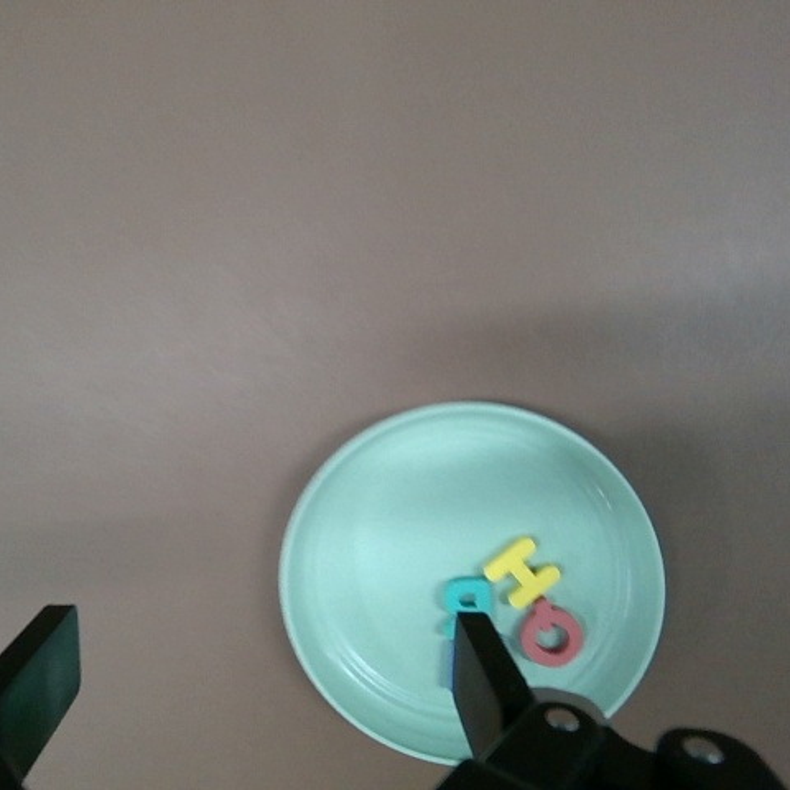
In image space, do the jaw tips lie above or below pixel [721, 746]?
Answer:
above
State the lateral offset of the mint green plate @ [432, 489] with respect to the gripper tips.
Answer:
3.1 inches right
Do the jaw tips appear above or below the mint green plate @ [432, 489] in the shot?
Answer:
below
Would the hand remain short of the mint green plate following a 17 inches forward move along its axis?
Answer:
no
